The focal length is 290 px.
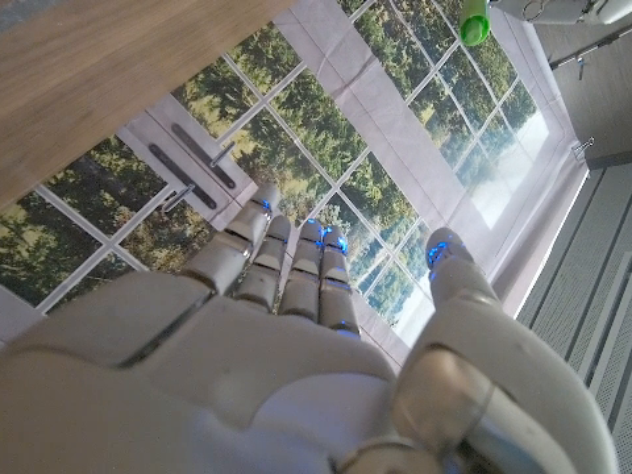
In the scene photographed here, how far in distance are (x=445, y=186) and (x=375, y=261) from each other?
0.262 meters

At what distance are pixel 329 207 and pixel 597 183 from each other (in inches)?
75.34

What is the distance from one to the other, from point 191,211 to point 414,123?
0.507m

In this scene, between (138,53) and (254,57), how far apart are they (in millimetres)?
240

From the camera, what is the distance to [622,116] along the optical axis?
149.9 cm

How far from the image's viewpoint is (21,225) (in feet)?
1.425

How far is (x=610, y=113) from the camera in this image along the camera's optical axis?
5.017 feet

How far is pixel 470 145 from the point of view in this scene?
2.419ft

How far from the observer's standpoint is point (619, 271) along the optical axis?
1.216 metres

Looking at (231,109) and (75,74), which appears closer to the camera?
(75,74)

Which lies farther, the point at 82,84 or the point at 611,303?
the point at 611,303

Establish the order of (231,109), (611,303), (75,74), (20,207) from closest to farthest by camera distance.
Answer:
(75,74) → (20,207) → (231,109) → (611,303)

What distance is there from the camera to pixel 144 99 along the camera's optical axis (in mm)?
454

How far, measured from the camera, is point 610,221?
4.553 feet

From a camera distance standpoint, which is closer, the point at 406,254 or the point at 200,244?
the point at 200,244

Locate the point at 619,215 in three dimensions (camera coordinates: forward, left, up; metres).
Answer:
(1.381, -1.577, 0.105)

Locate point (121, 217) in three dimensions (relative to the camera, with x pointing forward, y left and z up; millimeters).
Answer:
(475, 287, 25)

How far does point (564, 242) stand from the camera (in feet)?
4.832

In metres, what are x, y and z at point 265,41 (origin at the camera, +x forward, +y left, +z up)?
(0.561, 0.088, 0.328)

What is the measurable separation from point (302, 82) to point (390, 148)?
0.733 feet

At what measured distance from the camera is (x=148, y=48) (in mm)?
365

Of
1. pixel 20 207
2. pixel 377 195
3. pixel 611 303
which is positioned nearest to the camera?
pixel 20 207

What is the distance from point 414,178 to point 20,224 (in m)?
0.673
